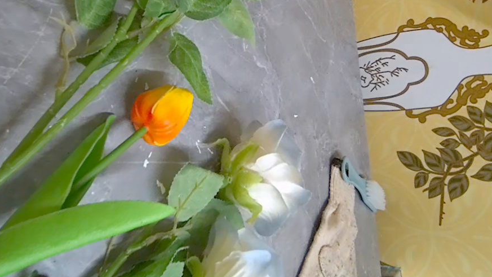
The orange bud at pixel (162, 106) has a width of 4 cm.
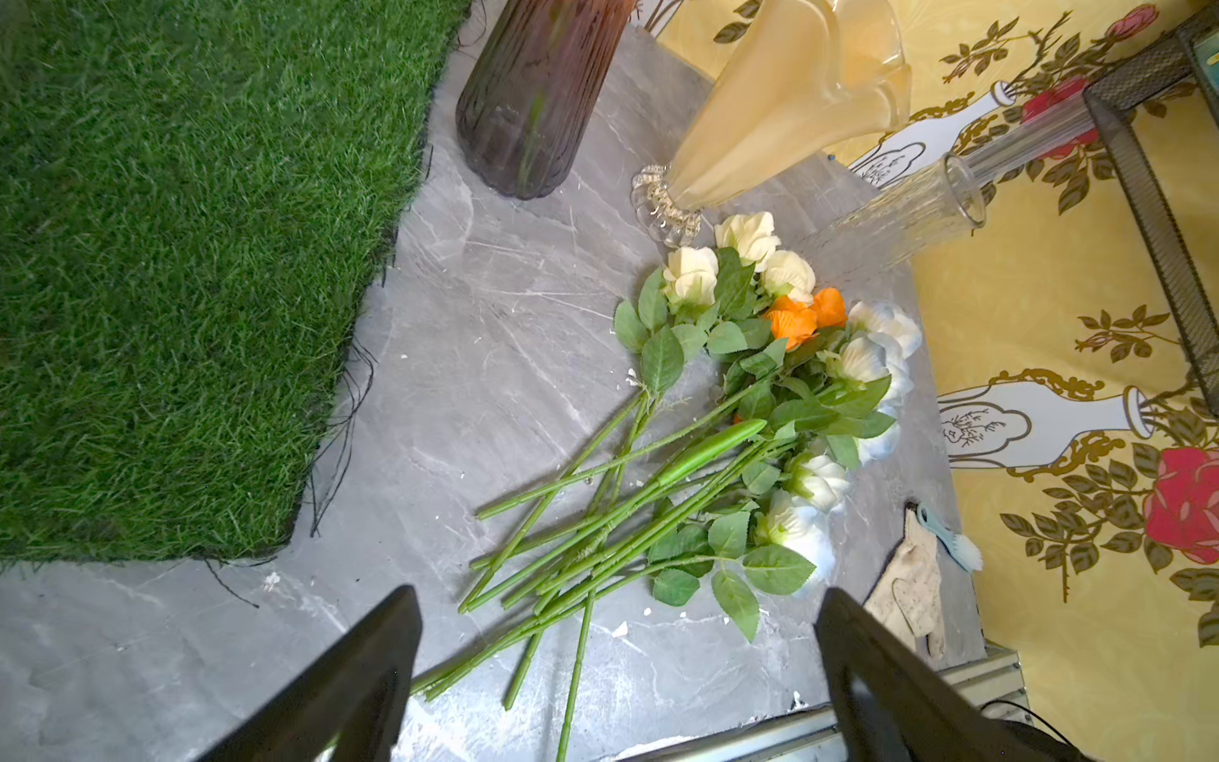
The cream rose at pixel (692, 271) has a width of 5 cm.
